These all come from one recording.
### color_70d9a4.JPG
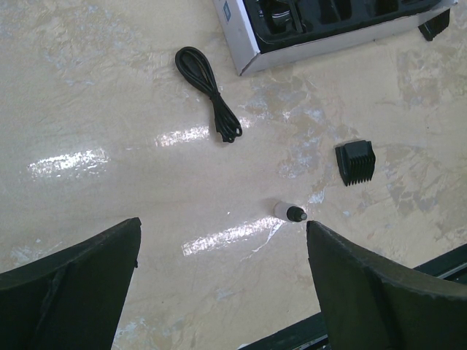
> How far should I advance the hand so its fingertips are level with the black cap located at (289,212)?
About 9.4 cm.
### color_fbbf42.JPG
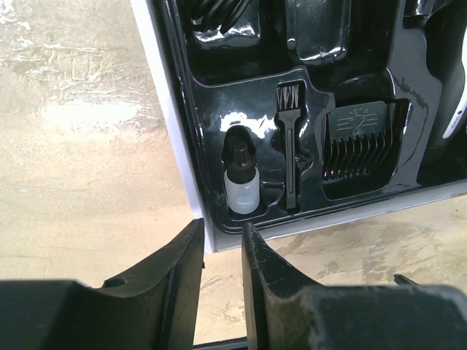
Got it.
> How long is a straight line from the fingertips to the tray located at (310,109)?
About 7.6 cm.
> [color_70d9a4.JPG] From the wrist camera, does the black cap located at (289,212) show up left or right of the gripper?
Right.
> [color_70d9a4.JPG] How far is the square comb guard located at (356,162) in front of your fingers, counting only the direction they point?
About 16.7 cm.
